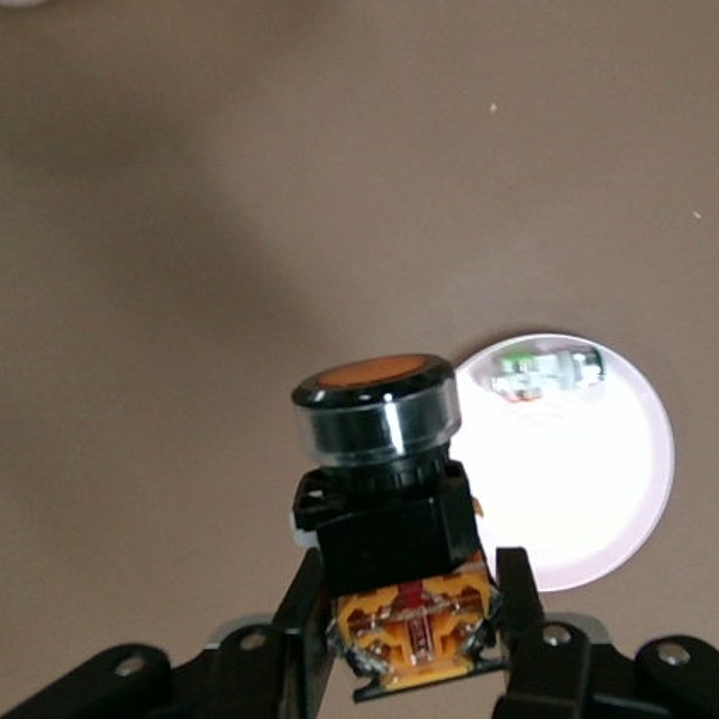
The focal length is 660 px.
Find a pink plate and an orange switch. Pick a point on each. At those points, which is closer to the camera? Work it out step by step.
Pink plate: at (610, 476), depth ≈ 48.5 cm
Orange switch: at (380, 476), depth ≈ 13.7 cm
Comparison: 13.7 < 48.5
Closer to the camera: orange switch
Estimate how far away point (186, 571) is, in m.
0.457
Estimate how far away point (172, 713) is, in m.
0.104
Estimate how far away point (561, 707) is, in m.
0.090
